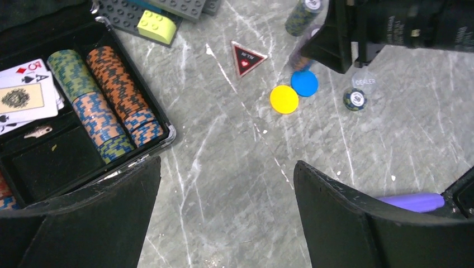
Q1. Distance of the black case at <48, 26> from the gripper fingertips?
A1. 34.0 centimeters

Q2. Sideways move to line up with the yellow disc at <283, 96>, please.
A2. 8.3 centimeters right

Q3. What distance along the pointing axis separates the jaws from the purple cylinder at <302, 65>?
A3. 25.7 centimeters

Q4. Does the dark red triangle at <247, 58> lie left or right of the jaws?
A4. Right

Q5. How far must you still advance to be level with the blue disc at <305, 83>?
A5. 25.4 centimeters

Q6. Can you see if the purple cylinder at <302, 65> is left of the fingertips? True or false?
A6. False

